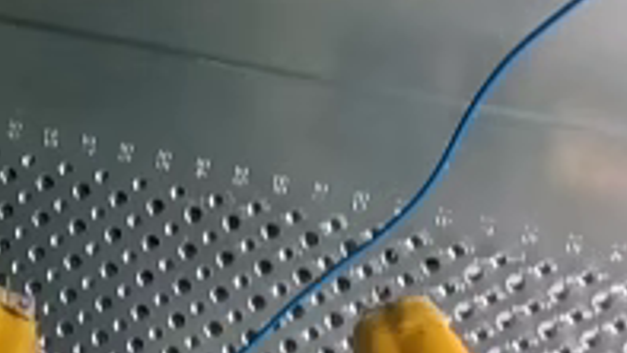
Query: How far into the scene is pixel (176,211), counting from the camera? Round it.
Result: 48 cm.
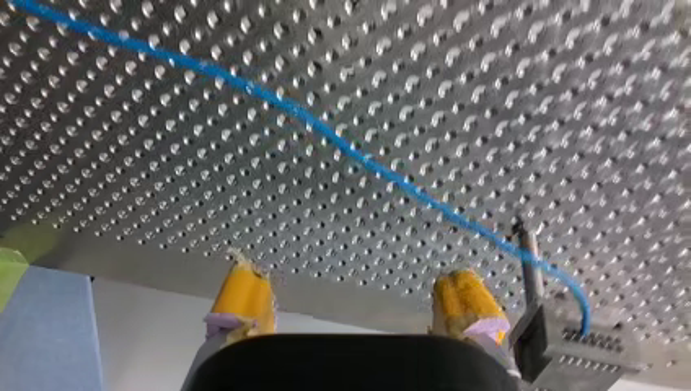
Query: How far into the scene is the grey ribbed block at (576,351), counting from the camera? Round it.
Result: 23 cm.
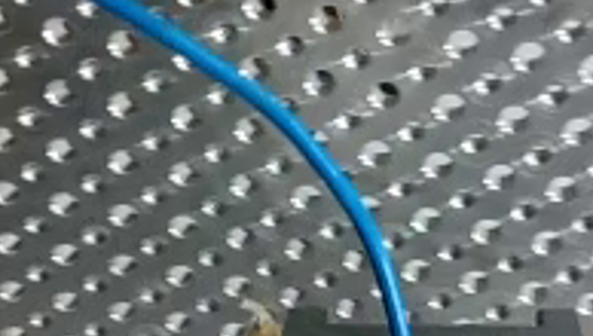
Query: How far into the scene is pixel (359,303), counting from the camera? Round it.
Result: 32 cm.
